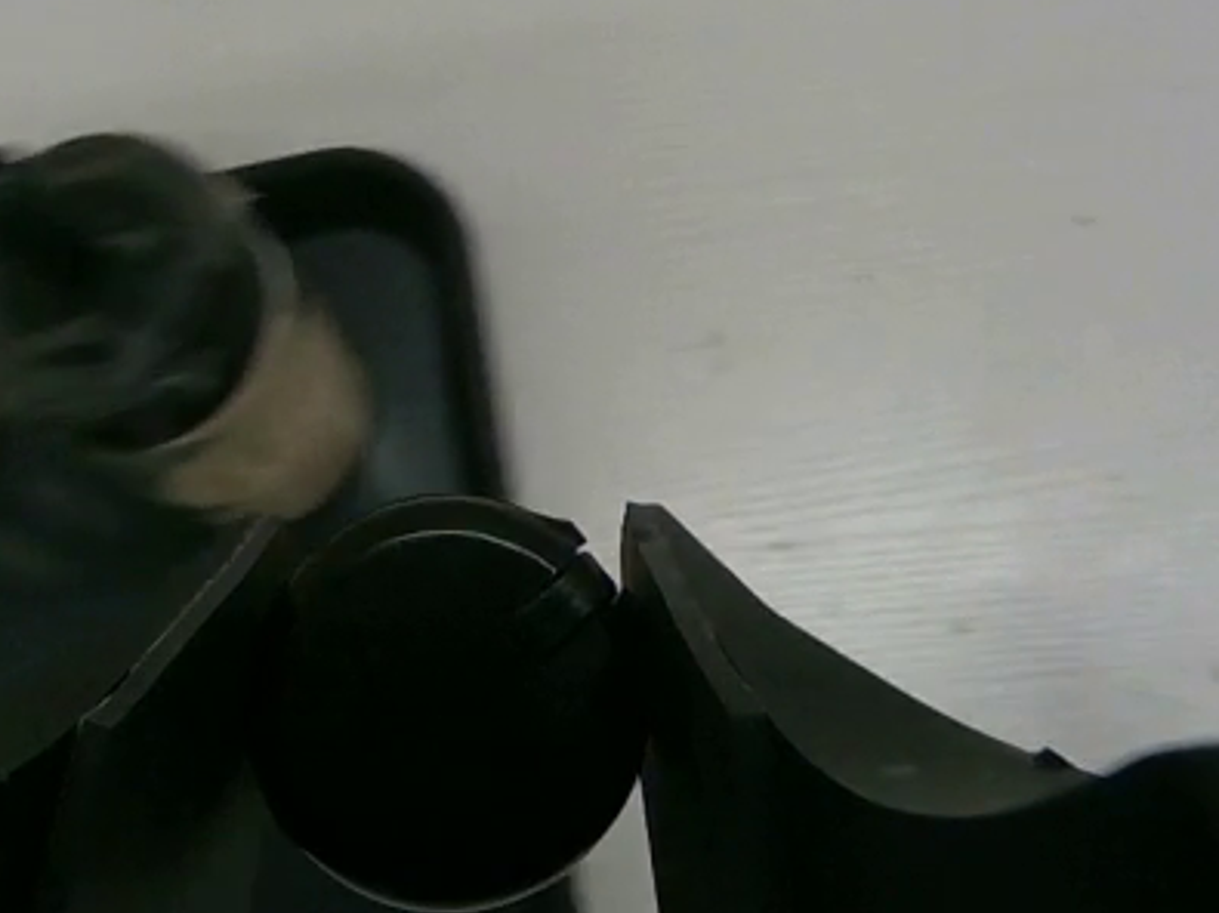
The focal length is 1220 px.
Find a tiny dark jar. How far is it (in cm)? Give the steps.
Location: (433, 710)
Opposite edges: (449, 498), (449, 911)
Apparent size = 911 - 498 = 413 px
Real size ≈ 4.1 cm
Depth = focal length · real size / apparent size = 1220 · 4.1 / 413 = 12.1 cm
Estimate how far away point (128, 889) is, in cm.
8.4
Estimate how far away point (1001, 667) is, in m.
0.29
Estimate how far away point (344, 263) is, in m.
0.35
